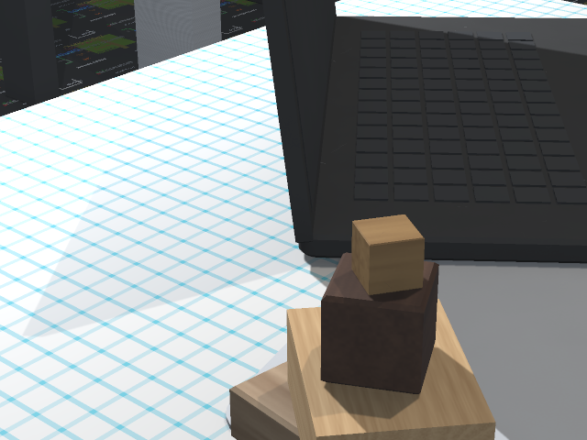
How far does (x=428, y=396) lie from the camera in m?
0.365

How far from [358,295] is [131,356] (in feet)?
0.508

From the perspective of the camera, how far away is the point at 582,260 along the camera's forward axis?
54.4 cm

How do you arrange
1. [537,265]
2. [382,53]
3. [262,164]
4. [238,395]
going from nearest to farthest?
[238,395]
[537,265]
[262,164]
[382,53]

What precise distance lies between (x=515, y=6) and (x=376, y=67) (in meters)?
0.211

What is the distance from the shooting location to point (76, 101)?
742 millimetres

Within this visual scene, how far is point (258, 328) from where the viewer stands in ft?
1.649

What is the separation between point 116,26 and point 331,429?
2.982 meters

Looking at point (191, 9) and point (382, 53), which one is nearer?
point (382, 53)

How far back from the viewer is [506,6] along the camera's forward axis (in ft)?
2.998

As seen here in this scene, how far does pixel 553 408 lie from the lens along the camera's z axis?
0.447 metres

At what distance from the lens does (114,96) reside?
2.457 feet

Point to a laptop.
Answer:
[434,129]

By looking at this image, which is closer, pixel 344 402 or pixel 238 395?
pixel 344 402

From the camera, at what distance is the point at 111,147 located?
26.66 inches

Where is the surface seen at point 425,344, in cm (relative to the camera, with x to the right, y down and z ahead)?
(3.9, 3.7, 36.2)

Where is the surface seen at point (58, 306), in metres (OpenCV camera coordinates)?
(-0.100, 0.037, 0.520)
